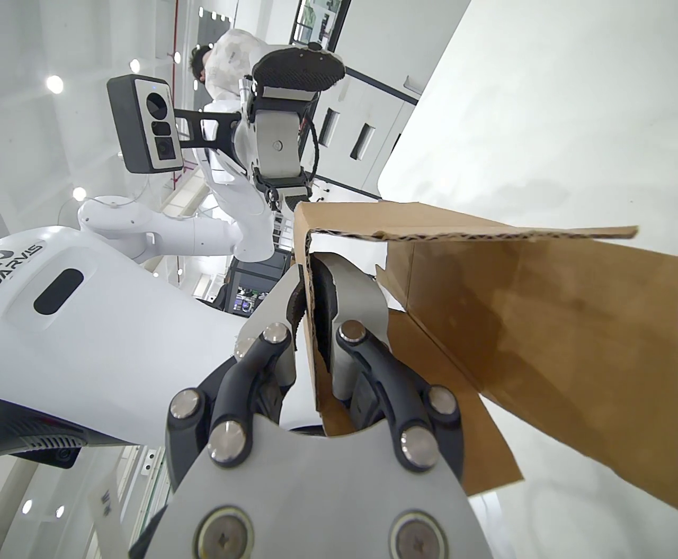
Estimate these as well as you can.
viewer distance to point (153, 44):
190.5 inches
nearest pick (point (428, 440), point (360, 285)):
Point (428, 440)
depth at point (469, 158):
14.5 inches
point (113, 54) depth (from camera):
159.1 inches
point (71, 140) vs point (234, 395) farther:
Point (71, 140)
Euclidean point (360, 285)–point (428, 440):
2.2 inches
